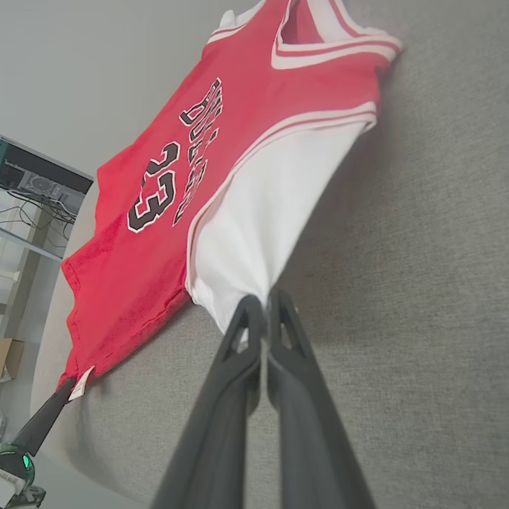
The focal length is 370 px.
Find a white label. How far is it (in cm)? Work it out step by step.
Pixel: (80, 385)
Endpoints: (74, 399), (90, 367)
Apparent size = sqrt((90 - 74)^2 + (399 - 367)^2) = 36 px
Physical size: about 3.8 cm
Distance = focal length * physical size / apparent size = 370 * 3.8 / 36 = 39.1 cm
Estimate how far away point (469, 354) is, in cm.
14.2
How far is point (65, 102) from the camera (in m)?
0.828
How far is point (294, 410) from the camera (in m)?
0.069
